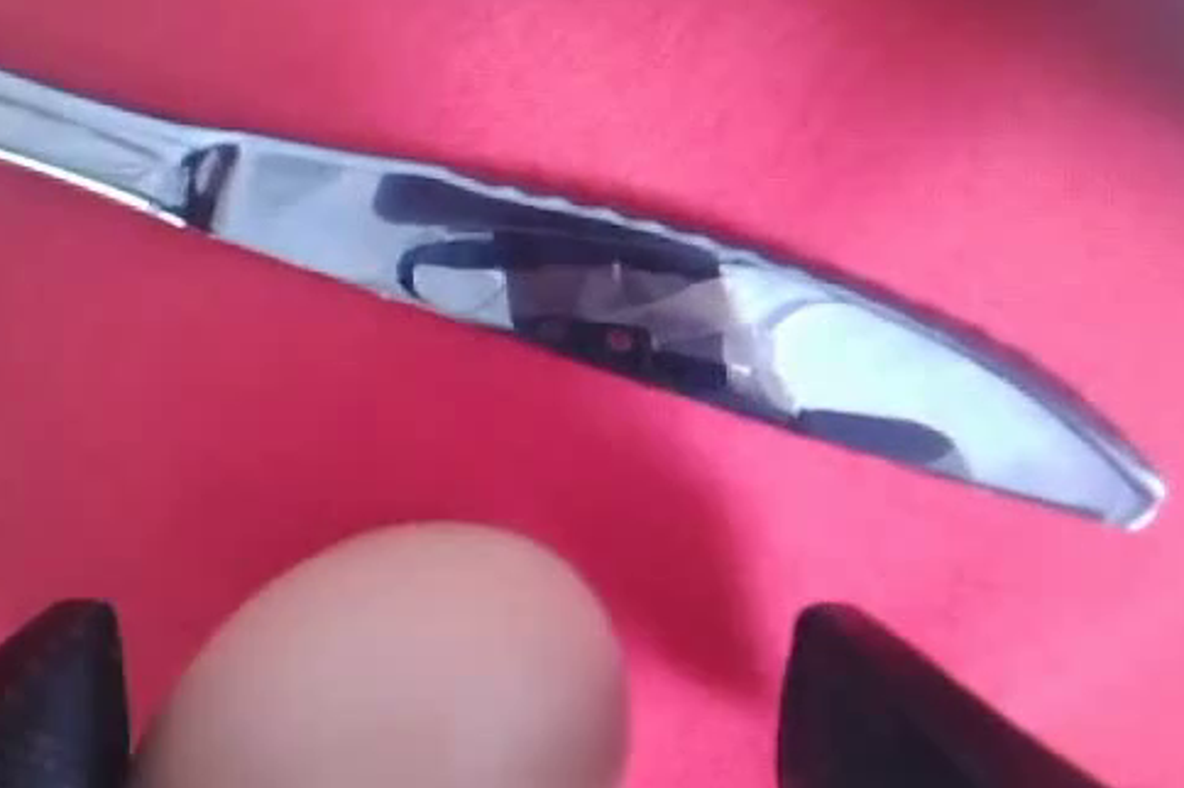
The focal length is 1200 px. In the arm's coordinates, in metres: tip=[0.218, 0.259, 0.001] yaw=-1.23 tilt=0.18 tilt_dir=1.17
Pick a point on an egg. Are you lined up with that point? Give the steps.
Egg: pixel (385, 754)
Spot straight below the gripper: (465, 692)
Gap right in the picture: about -0.005 m
Gap up in the picture: about 0.004 m
Picture right, in the arm's axes = (cos(yaw), sin(yaw)) = (cos(-1.23), sin(-1.23)) = (0.334, -0.942)
Picture up, in the arm's axes = (-sin(yaw), cos(yaw)) = (0.942, 0.334)
Move = gap right * picture right + gap up * picture up = -0.005 * (0.334, -0.942) + 0.004 * (0.942, 0.334) = (0.002, 0.006) m
Goal = tip + move = (0.218, 0.259) + (0.002, 0.006) = (0.220, 0.265) m
Length of the move = sqrt(0.002^2 + 0.006^2) = 0.006 m
Lined up (within 0.02 m)? 0.006 < 0.02, so yes
